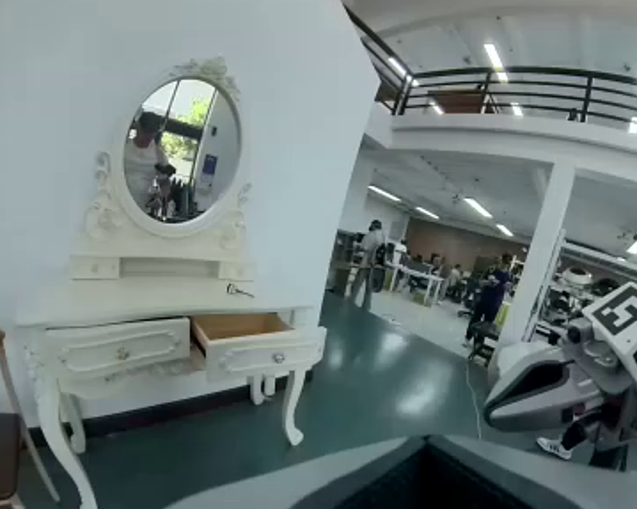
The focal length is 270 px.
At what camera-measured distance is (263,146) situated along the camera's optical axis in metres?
1.40

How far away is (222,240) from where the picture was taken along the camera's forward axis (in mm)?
1358

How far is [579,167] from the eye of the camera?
2.03 m

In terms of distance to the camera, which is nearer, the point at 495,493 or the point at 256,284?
the point at 495,493

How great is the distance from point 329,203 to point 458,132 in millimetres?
2857

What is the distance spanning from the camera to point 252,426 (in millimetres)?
1367

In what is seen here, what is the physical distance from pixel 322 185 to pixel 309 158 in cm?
18.1

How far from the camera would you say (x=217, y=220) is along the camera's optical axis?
1329 millimetres

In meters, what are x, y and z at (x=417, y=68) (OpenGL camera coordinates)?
(1.356, 3.129, -3.922)

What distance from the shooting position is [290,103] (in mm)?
1432

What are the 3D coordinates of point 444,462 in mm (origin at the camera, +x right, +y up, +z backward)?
(40, -74, -69)

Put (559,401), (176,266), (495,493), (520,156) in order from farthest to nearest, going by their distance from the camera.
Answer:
1. (520,156)
2. (176,266)
3. (559,401)
4. (495,493)

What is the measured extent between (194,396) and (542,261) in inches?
132.84

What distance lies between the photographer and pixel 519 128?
263.5 centimetres

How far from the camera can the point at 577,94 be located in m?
2.16

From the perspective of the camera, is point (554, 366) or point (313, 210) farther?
point (313, 210)

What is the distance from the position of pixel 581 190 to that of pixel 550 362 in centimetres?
388.9

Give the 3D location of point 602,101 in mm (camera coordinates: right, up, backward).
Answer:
(3046, 2123, -1907)

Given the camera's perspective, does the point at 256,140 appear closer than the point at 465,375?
Yes

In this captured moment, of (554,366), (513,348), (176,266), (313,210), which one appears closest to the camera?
(554,366)

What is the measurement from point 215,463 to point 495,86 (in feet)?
15.88

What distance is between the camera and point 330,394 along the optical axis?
1.77 metres

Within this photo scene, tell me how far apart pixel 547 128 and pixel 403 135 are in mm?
2181
